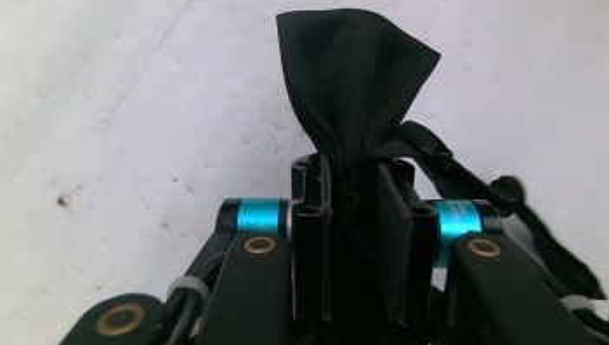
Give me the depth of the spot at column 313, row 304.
It's 7.8 cm away.
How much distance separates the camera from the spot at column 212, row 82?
About 18.7 cm from the camera.
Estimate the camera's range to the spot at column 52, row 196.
It's 17.6 cm away.
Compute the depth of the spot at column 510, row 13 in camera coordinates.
Roughly 18.7 cm.
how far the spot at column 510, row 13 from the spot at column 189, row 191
~18.2 cm
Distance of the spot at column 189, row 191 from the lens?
I'd estimate 17.3 cm.
